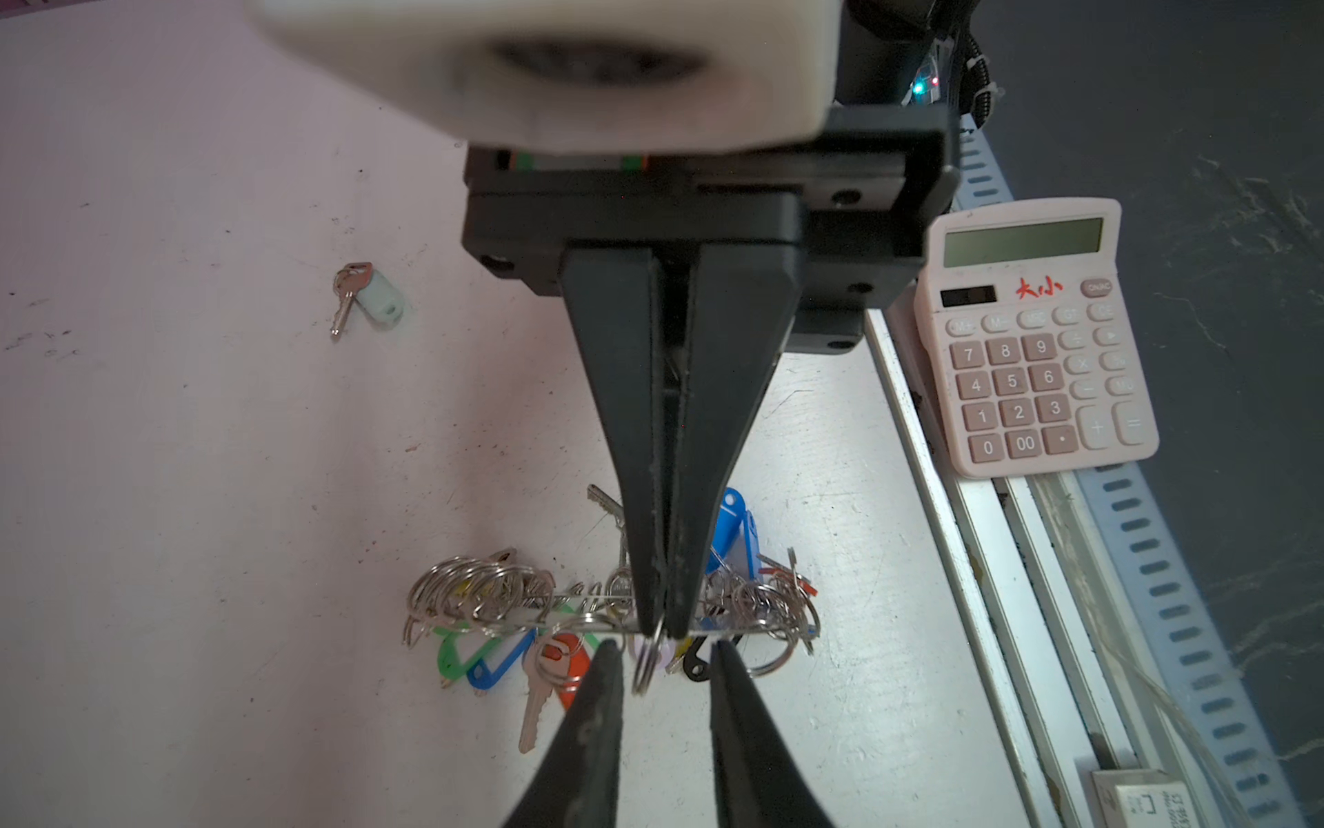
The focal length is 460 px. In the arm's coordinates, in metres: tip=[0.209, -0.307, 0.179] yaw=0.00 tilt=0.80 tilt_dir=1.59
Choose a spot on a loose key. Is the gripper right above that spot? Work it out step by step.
Loose key: at (364, 299)
Spot straight below the gripper: (670, 610)
Error right in the image ≈ -0.203 m
Error up in the image ≈ 0.181 m
Image right, in the arm's axes = (cos(yaw), sin(yaw)) = (cos(0.00), sin(0.00)) = (1.000, 0.000)
Image up, in the arm's axes = (-sin(yaw), cos(yaw)) = (0.000, 1.000)
Move = error right × image right + error up × image up = -0.203 × (1.000, 0.000) + 0.181 × (0.000, 1.000) = (-0.203, 0.181) m
Target = tip + move = (0.209, -0.307) + (-0.203, 0.181) = (0.006, -0.126) m
Length of the move = √((-0.203)² + 0.181²) = 0.272 m
Lined up (within 0.02 m)? 0.272 ≥ 0.02, so no
